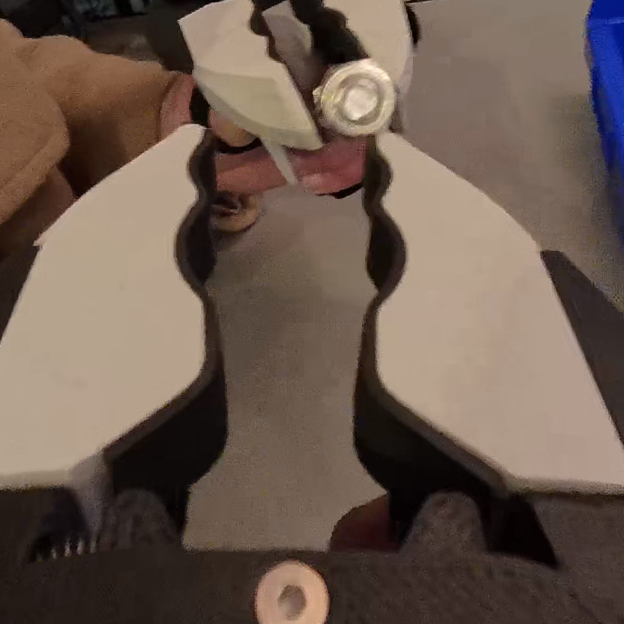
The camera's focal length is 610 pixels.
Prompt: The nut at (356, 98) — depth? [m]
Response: Depth: 0.132 m.

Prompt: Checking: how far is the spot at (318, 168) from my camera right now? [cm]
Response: Estimated at 25.4 cm.

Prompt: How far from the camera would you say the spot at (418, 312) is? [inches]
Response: Its depth is about 3.4 in.

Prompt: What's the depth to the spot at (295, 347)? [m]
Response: The camera is 0.328 m from the spot at (295, 347).

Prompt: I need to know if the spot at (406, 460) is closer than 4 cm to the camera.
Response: nope

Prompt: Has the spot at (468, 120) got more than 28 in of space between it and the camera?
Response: nope

